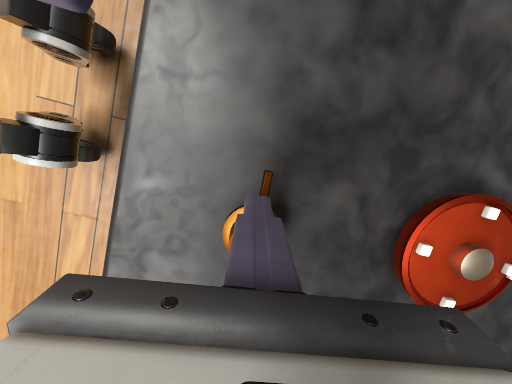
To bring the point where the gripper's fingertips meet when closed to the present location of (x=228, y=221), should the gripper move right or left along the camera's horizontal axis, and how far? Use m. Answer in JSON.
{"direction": "left", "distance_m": 0.028}

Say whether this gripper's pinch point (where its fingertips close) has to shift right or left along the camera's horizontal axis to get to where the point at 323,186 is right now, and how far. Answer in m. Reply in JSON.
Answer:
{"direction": "right", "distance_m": 0.073}

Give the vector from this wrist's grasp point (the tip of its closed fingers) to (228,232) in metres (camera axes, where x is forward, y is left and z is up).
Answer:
(0.028, 0.028, -0.027)

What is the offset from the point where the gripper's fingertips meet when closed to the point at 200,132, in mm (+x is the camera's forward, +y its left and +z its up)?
(26, 56, 73)

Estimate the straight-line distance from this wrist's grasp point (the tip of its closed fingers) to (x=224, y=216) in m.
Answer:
0.06

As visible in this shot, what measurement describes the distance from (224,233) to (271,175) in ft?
0.26

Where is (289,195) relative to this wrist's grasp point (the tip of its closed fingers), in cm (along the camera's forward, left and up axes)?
(4.7, -3.6, 1.0)

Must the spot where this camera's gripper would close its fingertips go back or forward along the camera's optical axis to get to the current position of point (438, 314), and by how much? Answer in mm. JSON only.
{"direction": "back", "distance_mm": 133}

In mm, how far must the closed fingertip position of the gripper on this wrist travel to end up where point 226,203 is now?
54

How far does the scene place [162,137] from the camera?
9.14 inches

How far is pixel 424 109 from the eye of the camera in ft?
0.81

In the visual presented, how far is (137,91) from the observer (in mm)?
222

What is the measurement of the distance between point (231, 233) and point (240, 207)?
0.107ft

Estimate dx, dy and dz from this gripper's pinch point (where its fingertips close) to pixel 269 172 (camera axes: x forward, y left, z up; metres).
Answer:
(-0.005, -0.011, 0.031)

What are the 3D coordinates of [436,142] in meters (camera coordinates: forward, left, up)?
(0.254, -0.195, 0.054)

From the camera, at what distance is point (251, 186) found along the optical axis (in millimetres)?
249

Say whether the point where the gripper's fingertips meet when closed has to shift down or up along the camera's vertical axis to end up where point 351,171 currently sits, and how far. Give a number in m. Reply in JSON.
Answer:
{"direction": "up", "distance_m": 0.036}

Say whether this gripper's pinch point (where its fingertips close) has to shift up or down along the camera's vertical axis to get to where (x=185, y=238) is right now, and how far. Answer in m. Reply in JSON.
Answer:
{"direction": "down", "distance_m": 0.037}

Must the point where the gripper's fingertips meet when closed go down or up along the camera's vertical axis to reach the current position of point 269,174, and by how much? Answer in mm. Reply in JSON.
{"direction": "up", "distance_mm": 29}
